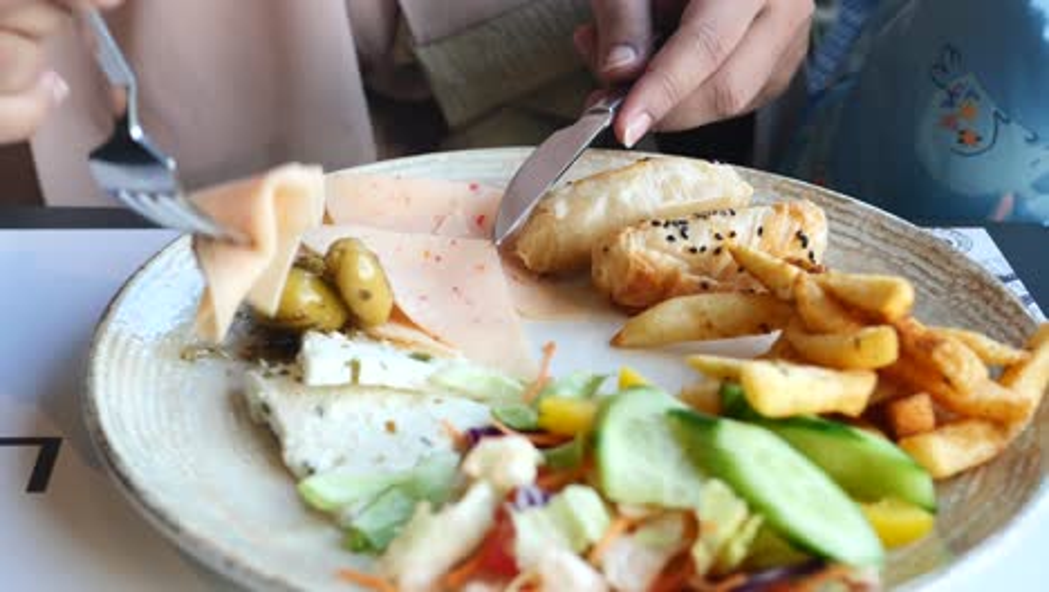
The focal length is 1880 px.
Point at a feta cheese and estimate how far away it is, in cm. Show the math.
Position in the image: (355, 422)
Edge pixels: (252, 415), (487, 422)
Size in the image = sqrt((487 - 252)^2 + (422 - 415)^2) = 235 px
True size ≈ 6.6 cm
Distance from the camera = focal length * true size / size in the image = 1880 * 6.6 / 235 = 52.8 cm
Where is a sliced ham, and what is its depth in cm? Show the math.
Position in the image: (447, 290)
Edge pixels: (321, 227), (534, 362)
Size in the image = sqrt((534 - 321)^2 + (362 - 227)^2) = 252 px
True size ≈ 8.1 cm
Distance from the camera = focal length * true size / size in the image = 1880 * 8.1 / 252 = 60.4 cm
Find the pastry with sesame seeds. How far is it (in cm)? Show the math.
Position in the image: (704, 252)
Edge pixels: (592, 276), (825, 225)
Size in the image = sqrt((825 - 592)^2 + (276 - 225)^2) = 239 px
True size ≈ 7.7 cm
Distance from the camera = focal length * true size / size in the image = 1880 * 7.7 / 239 = 60.6 cm
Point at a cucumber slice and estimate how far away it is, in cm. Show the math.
Position in the image: (781, 487)
Edge pixels: (671, 411), (882, 559)
Size in the image = sqrt((882 - 671)^2 + (559 - 411)^2) = 258 px
True size ≈ 6.4 cm
Distance from the camera = focal length * true size / size in the image = 1880 * 6.4 / 258 = 46.6 cm
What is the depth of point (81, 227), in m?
0.69
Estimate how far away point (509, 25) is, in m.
0.79
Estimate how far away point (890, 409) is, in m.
0.52
